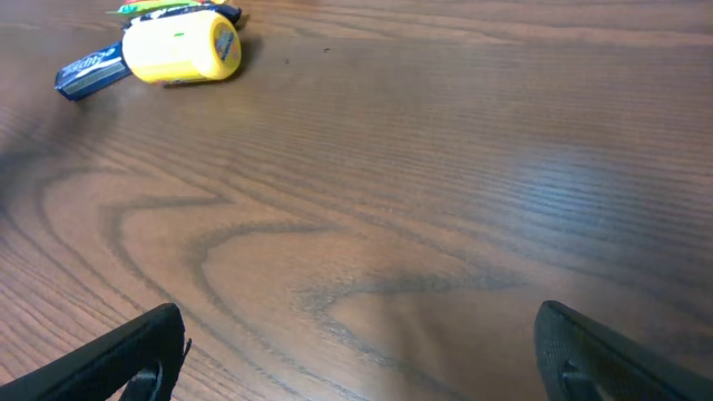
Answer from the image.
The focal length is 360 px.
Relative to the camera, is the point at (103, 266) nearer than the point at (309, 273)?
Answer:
no
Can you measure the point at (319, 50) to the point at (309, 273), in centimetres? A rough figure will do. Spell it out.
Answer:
twenty-one centimetres
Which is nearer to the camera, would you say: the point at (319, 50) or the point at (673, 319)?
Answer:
the point at (673, 319)
